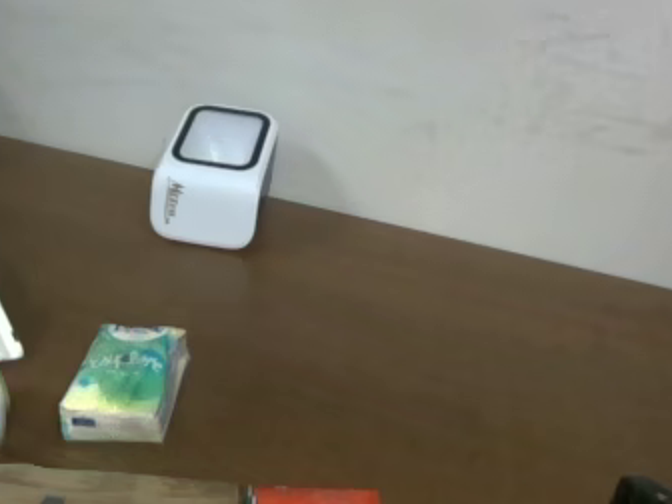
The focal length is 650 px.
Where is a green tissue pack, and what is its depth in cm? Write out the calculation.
Location: (123, 391)
Edges: (73, 382), (179, 386)
Span in pixels = sqrt((179 - 73)**2 + (386 - 382)**2) = 106 px
Real span ~ 5.6 cm
Depth = focal length * real span / span in pixels = 650 * 5.6 / 106 = 34.3 cm
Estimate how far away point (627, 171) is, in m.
0.557
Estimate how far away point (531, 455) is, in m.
0.369
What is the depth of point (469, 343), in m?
0.468
